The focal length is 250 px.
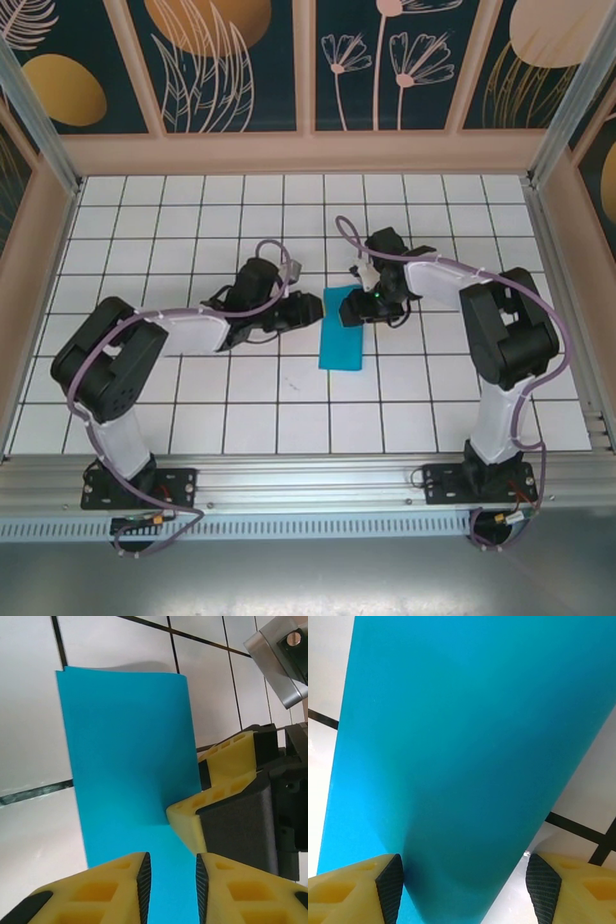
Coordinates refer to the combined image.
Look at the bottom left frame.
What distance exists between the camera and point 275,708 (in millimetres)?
371

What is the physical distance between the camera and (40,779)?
0.125 metres

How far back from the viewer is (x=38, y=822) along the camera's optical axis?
123 millimetres

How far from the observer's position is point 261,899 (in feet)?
0.217

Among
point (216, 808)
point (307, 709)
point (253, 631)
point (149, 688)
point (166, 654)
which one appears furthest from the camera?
point (307, 709)

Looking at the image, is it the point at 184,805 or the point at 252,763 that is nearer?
the point at 184,805

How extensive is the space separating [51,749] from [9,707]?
0.084 ft

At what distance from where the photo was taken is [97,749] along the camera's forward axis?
0.482ft

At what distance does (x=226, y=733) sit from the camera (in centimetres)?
25.7

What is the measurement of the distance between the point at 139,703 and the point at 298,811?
0.363 ft

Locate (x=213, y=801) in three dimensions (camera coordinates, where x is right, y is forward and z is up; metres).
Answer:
(0.031, 0.129, -0.016)

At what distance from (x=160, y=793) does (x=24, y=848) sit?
83mm

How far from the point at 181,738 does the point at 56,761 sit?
0.084 metres

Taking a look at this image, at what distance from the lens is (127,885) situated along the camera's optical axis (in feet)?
0.224

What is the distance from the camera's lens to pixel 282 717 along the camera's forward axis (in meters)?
0.390

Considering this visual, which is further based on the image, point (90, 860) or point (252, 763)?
point (252, 763)

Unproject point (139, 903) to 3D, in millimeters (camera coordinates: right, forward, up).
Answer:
(-4, 70, -37)
